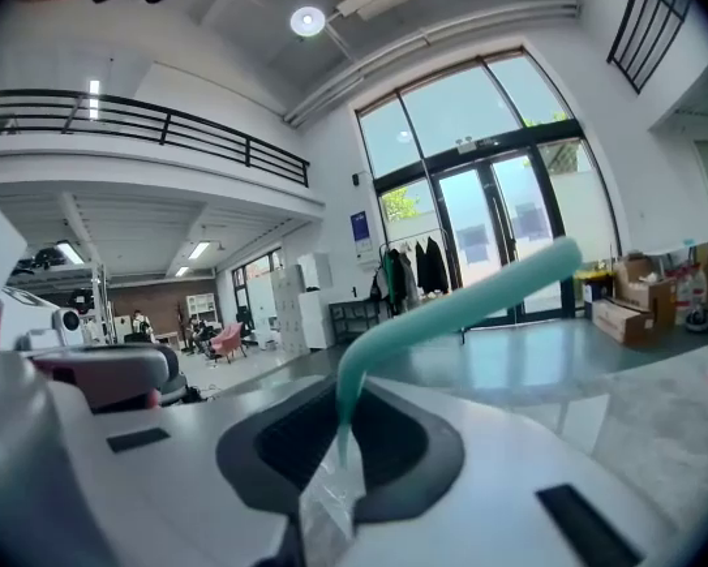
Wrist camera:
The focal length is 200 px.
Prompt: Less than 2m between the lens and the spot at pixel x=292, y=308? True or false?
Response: false

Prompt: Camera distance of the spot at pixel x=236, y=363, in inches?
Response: The spot at pixel x=236, y=363 sits about 139.0in away.

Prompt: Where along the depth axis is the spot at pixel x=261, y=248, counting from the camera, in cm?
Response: Depth: 454.6cm.

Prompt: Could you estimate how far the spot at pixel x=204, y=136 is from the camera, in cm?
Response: That's 196.4cm.

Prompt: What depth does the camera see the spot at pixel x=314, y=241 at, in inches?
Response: 144.2in, roughly.

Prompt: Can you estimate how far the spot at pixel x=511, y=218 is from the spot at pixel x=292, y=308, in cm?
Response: That's roughly 388.7cm.

